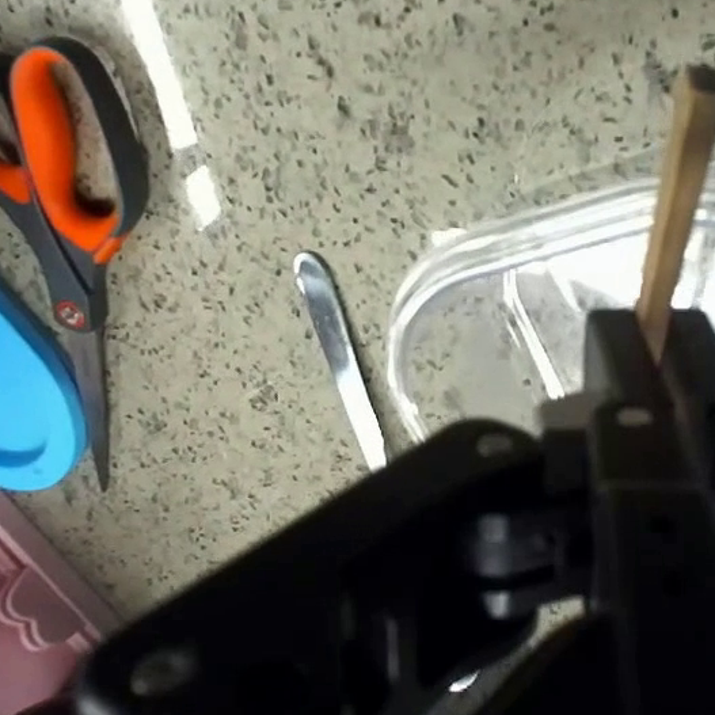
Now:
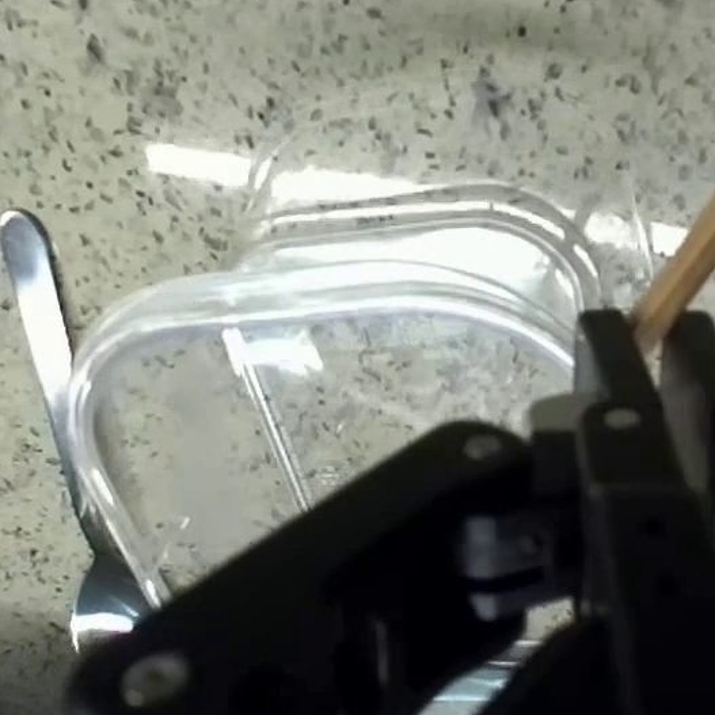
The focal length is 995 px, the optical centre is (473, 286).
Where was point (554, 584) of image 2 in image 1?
on the gripper
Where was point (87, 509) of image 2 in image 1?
hidden
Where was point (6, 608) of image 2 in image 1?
hidden
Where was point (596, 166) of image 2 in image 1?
out of view
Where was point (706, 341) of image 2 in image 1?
on the gripper
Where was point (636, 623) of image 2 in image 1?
on the gripper
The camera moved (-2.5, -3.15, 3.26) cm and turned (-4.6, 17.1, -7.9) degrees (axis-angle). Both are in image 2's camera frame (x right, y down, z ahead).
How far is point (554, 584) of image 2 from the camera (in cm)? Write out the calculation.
Match in image 1: it moves with the camera, so can't triangulate
Estimated depth: about 12.5 cm
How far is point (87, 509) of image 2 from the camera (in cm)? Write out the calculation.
Match in image 1: hidden, so can't triangulate
Estimated depth: about 32.5 cm
